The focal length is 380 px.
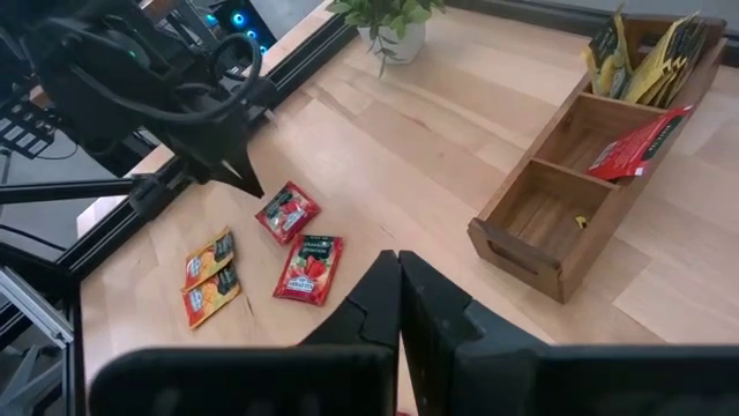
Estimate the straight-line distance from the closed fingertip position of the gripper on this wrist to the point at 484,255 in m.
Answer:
0.23

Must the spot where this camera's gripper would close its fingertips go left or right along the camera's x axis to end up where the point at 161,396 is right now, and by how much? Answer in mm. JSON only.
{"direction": "left", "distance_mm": 30}

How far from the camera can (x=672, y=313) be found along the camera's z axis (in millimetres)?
251

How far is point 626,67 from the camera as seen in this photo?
1.076ft

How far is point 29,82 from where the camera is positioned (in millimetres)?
1550

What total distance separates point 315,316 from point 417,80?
0.33 m

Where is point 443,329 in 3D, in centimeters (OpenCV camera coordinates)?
(1.4, 2.2, 6.7)

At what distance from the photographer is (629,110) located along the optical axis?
29.7 cm

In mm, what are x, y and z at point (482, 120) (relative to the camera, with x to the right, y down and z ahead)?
(126, -95, 416)

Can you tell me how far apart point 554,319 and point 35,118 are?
6.756 ft

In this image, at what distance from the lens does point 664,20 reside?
30.4 cm

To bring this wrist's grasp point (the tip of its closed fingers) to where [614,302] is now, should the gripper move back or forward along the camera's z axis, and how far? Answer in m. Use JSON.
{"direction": "forward", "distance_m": 0.160}

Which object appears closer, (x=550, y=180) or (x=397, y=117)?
(x=550, y=180)

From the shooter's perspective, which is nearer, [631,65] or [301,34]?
[631,65]

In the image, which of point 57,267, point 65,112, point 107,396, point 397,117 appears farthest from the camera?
point 57,267

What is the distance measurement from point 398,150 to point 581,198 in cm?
20.8

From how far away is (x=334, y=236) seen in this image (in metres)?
0.42

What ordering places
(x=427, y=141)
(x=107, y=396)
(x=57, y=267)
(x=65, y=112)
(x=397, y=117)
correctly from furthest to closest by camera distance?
(x=57, y=267) > (x=397, y=117) > (x=427, y=141) > (x=65, y=112) > (x=107, y=396)

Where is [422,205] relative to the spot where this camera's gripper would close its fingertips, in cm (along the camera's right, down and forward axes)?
(4.5, -2.0, 28.0)

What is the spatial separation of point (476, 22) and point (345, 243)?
35.8 cm

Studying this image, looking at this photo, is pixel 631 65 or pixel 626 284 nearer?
pixel 626 284

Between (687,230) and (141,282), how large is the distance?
615 millimetres

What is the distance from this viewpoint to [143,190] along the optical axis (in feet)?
1.89

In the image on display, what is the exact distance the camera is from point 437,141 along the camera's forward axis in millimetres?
428

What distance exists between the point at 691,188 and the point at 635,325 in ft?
0.39

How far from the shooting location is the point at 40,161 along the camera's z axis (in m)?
1.81

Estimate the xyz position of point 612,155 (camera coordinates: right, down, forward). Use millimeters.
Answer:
(197, -41, 301)
